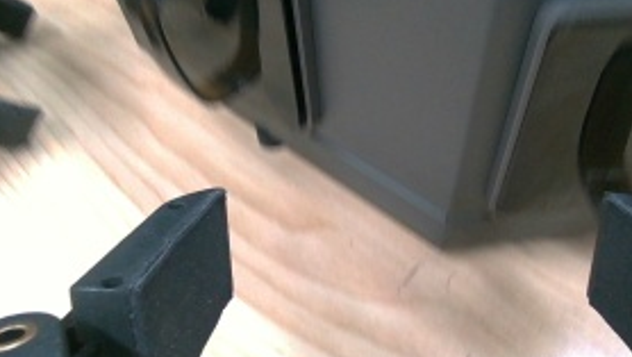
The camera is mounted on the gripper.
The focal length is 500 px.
- Could you estimate how far point [360, 1] is from the camera? Roughly is fine.
- about 115 millimeters
- Check if point [378, 48] is closer to camera than point [289, 201]. (yes/no)
- yes
- Which one is less deep in the scene, point [17, 180] or point [587, 339]?
- point [587, 339]
- Who's closer to the camera, point [94, 333] or point [308, 57]?
- point [94, 333]
